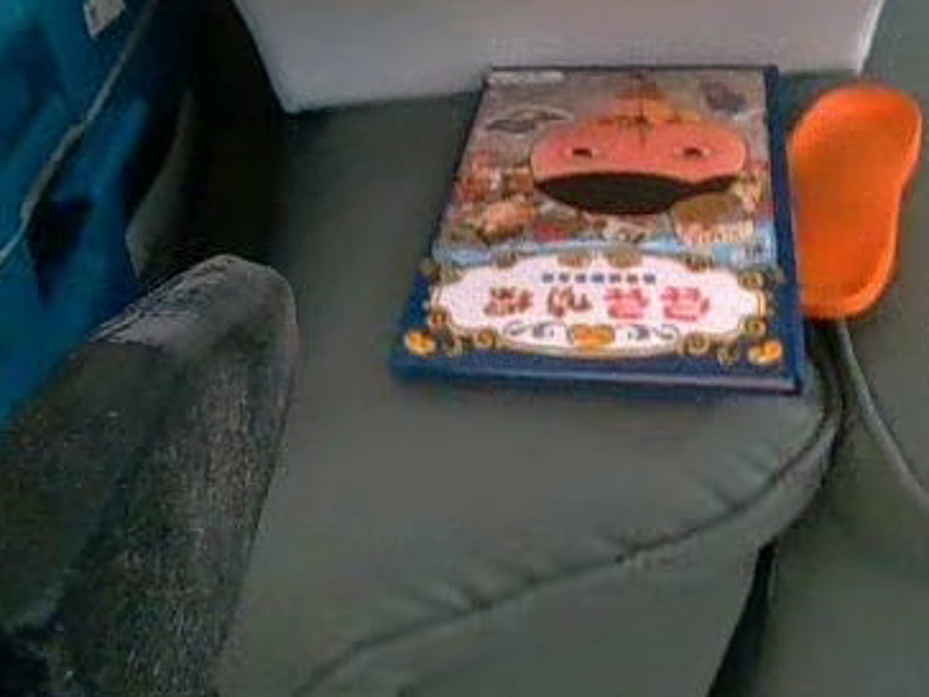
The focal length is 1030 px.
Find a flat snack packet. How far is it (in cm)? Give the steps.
Location: (613, 238)
Edge pixels: (442, 214), (788, 231)
Span in pixels = sqrt((788 - 442)^2 + (231 - 214)^2) = 346 px
Actual span: about 13.4 cm
Depth = focal length * actual span / span in pixels = 1030 * 13.4 / 346 = 39.9 cm
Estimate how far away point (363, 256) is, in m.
0.415
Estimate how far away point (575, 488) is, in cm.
34.6
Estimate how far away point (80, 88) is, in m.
0.389
